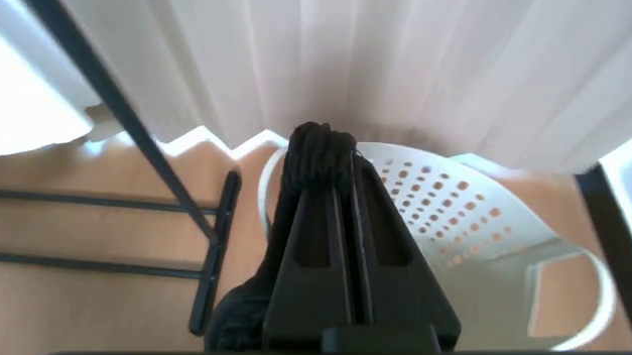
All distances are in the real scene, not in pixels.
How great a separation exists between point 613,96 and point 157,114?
1.072 metres

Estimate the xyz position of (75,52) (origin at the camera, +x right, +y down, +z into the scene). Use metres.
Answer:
(-0.234, -0.121, 0.314)

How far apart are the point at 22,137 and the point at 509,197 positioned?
32.84 inches

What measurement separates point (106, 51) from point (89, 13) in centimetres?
8.3

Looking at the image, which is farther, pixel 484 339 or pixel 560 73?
pixel 560 73

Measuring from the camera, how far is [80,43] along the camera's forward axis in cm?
31.1

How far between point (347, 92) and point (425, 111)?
0.199 m

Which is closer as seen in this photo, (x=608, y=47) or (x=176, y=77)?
(x=608, y=47)

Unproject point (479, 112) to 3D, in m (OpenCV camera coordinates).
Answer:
(0.394, -0.157, 0.780)

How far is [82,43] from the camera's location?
0.313 meters

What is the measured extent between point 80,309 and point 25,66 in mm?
534

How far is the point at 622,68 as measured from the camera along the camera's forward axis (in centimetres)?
63.2

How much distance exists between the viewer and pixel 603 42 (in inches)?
23.26

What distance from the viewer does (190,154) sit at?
96.4 cm

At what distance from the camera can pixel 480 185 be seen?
563mm

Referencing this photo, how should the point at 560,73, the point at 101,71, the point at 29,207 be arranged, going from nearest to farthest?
the point at 101,71 < the point at 560,73 < the point at 29,207

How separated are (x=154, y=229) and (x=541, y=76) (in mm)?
961

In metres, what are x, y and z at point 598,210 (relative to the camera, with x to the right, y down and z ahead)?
(0.751, 0.087, 0.854)

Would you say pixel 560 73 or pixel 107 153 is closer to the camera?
pixel 560 73

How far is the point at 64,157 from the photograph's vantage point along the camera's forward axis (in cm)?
95.1

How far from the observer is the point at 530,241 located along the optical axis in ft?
1.668

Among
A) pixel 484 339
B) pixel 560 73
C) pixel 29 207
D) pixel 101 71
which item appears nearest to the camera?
pixel 101 71

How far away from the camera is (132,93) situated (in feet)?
2.567
